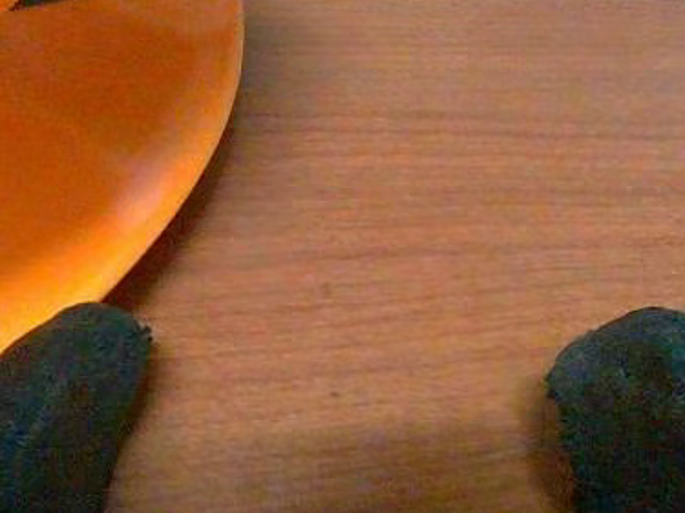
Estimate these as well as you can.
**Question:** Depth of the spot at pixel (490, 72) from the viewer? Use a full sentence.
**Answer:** Relative to the camera, the spot at pixel (490, 72) sits at a depth of 192 mm.

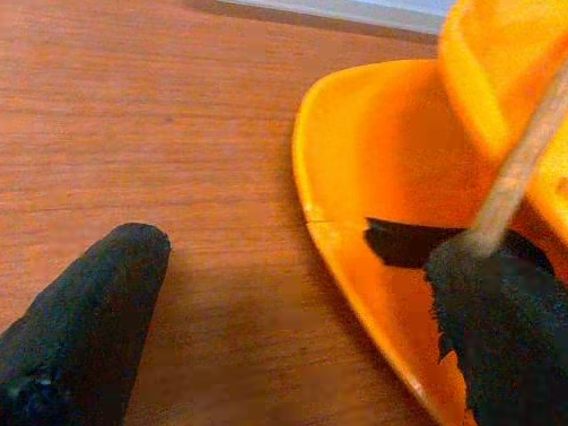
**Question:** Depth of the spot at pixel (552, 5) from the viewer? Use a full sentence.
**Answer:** Relative to the camera, the spot at pixel (552, 5) sits at a depth of 147 mm.

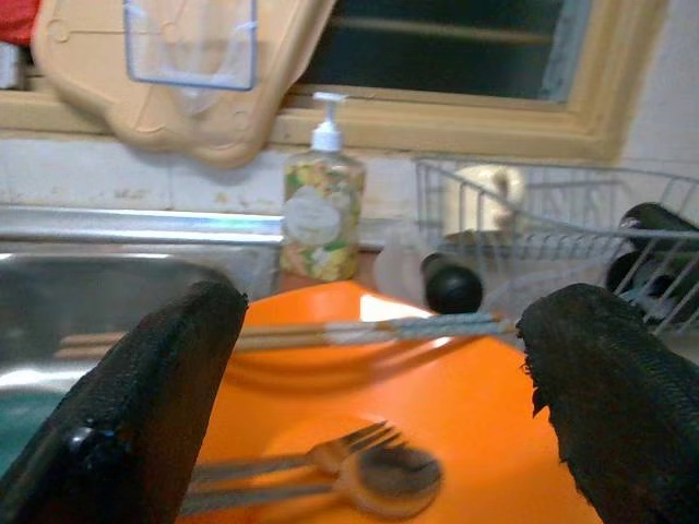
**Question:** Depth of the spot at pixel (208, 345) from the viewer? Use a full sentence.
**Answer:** Relative to the camera, the spot at pixel (208, 345) sits at a depth of 84 mm.

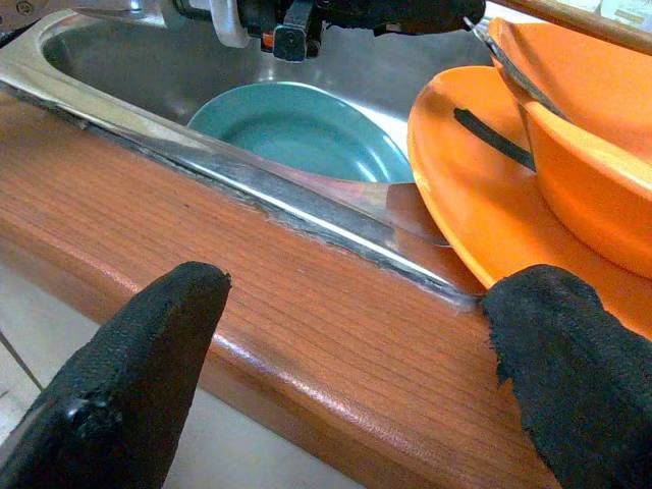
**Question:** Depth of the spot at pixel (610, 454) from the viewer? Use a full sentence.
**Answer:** Relative to the camera, the spot at pixel (610, 454) sits at a depth of 61 mm.

